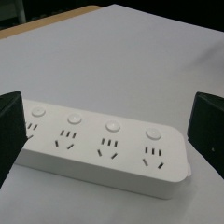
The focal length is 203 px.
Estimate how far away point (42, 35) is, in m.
0.473
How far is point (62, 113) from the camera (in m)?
0.228
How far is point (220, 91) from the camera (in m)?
0.324
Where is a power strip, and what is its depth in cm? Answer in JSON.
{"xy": [100, 147], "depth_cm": 19.4}
